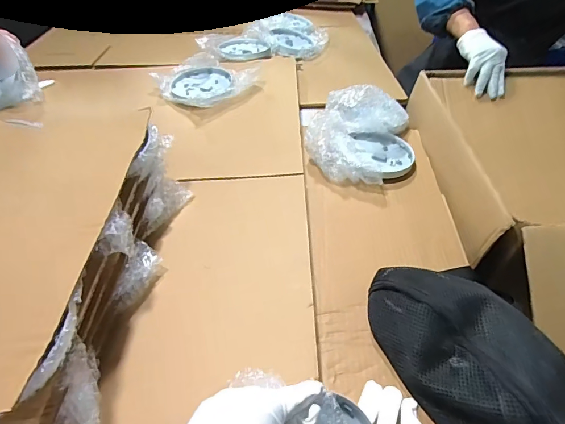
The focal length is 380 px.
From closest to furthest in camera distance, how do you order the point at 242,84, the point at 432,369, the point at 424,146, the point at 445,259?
the point at 432,369 → the point at 445,259 → the point at 424,146 → the point at 242,84

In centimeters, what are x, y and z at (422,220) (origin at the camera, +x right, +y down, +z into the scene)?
(22.0, 1.3, 59.2)

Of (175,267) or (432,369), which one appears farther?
(175,267)

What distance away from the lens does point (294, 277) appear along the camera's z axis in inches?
19.26

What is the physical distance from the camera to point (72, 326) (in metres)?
0.33

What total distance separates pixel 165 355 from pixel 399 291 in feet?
0.92

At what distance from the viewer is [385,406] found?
0.39 m

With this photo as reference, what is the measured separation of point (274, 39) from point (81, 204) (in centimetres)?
67.2

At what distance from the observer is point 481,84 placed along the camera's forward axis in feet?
2.48

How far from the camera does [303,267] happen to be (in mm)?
495

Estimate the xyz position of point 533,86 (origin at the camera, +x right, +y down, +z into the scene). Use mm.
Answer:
(504, -251, 753)

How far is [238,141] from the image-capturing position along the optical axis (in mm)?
729

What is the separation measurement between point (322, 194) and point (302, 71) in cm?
43.8

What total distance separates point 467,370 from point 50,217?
0.54 m

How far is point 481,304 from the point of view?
41.4cm

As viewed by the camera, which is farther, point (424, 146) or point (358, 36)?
point (358, 36)

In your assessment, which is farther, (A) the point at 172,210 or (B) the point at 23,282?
(A) the point at 172,210

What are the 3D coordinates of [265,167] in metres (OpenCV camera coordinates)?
(-0.031, -0.082, 0.687)

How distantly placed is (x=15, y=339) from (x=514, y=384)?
20.02 inches

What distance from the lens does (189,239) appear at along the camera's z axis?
542mm

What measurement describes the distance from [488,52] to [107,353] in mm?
826

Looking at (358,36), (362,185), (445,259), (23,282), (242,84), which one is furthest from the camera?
(358,36)

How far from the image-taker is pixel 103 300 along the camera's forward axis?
39.8 cm
